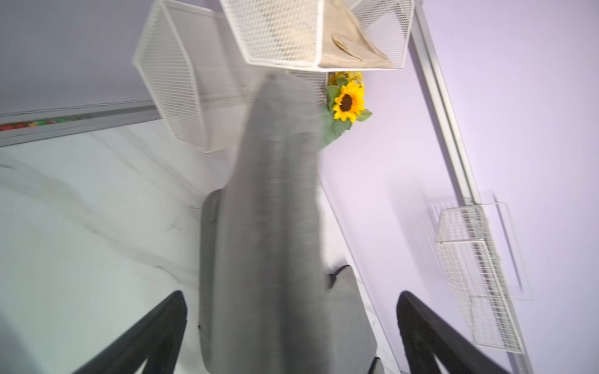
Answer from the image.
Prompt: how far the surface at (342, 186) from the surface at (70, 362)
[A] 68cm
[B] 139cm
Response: [A]

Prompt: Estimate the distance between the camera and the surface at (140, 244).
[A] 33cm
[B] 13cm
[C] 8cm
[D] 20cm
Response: [A]

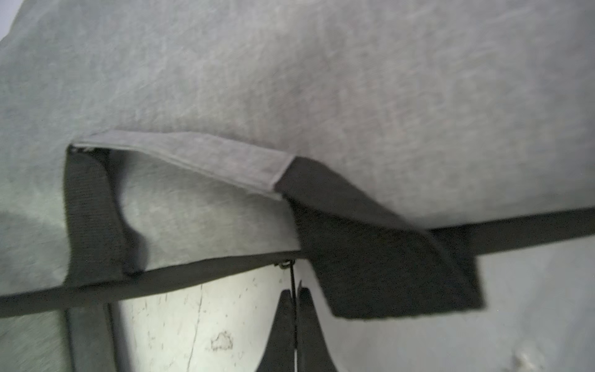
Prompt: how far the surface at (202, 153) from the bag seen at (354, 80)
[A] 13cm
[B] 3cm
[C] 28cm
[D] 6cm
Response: [D]

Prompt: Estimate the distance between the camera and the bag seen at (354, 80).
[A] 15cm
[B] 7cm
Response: [B]

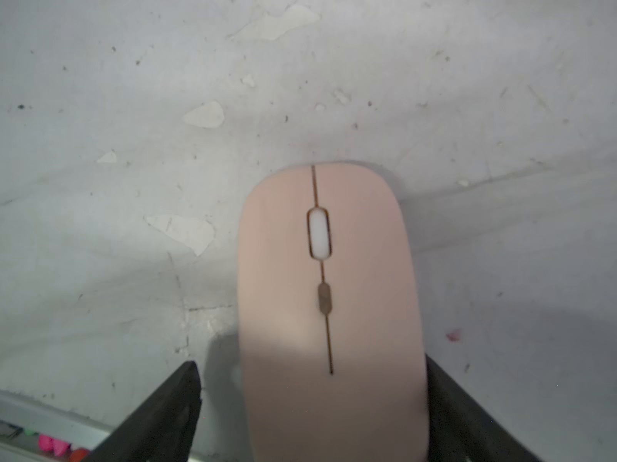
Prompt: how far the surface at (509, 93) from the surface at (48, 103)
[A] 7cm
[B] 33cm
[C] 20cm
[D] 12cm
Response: [C]

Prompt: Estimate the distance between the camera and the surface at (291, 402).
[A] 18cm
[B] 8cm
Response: [B]

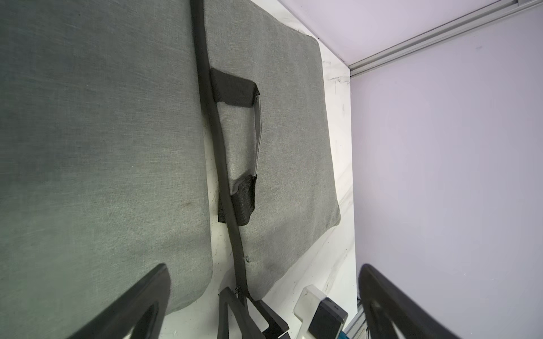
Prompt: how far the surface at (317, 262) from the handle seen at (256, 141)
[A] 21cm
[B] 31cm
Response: [B]

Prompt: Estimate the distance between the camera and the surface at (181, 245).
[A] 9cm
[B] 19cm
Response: [B]

